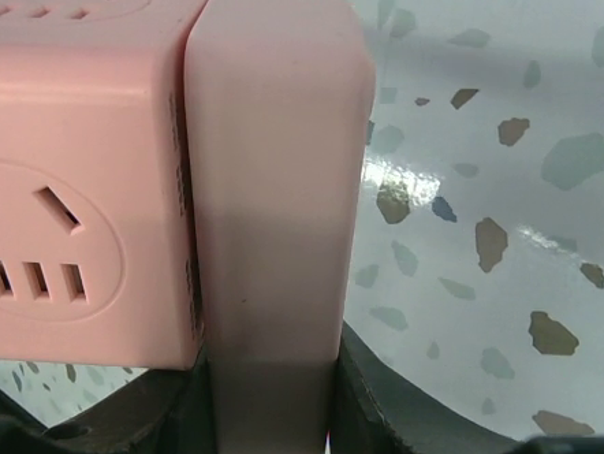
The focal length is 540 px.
As for the surface at (562, 405) and the surface at (18, 62), the farther away is the surface at (562, 405).
The scene depth at the surface at (290, 141) is 8.2cm.
Measured from the camera, the surface at (519, 175) is 19.1cm away.
The camera is separated from the surface at (507, 64) by 18.4cm.
In the depth comparison of the surface at (521, 348) and the surface at (223, 69), the closer one is the surface at (223, 69).
In the real scene, the surface at (18, 62) and the surface at (507, 64) are separated by 15.7cm, point to point.
